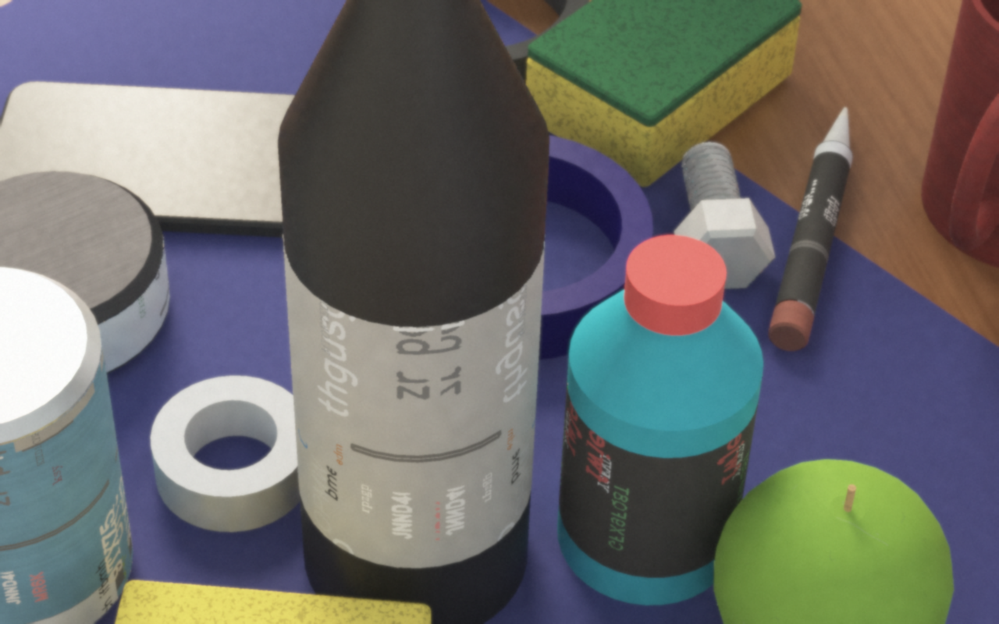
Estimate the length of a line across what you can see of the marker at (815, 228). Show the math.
Actual size ≈ 1.4 cm
Edges: (797, 224), (834, 233)
Apparent size = √((834 − 797)² + (233 − 224)²) = 38 px
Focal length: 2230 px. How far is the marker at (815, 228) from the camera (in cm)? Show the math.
Depth = focal length × actual size / apparent size = 2230 × 1.4 / 38 = 82.2 cm
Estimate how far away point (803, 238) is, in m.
0.85
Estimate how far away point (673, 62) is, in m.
0.88
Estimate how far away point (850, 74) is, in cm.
93.9
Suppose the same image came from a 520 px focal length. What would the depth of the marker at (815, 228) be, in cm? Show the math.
Depth = focal length × actual size / apparent size = 520 × 1.4 / 38 = 19.2 cm
